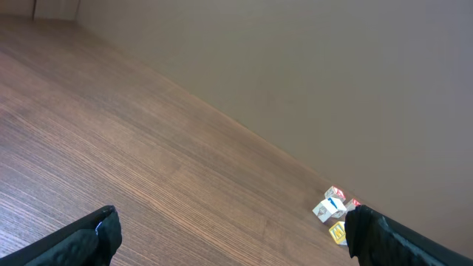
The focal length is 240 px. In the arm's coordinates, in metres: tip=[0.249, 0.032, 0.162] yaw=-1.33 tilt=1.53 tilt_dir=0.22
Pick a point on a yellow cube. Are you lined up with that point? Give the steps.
Yellow cube: pixel (337, 230)
Where the gripper would land if lowered straight down: below the image
Gap right in the image ≈ 0.310 m
Gap up in the image ≈ 0.236 m
Image right, in the arm's axes = (cos(yaw), sin(yaw)) = (cos(-1.33), sin(-1.33)) = (0.238, -0.971)
Image up, in the arm's axes = (-sin(yaw), cos(yaw)) = (0.971, 0.238)
Move = gap right × image right + gap up × image up = 0.310 × (0.238, -0.971) + 0.236 × (0.971, 0.238) = (0.303, -0.245) m
New position = tip + move = (0.249, 0.032) + (0.303, -0.245) = (0.552, -0.213) m
Length of the move = √(0.303² + (-0.245)²) = 0.390 m
Lined up (within 0.02 m)? 0.390 ≥ 0.02, so no
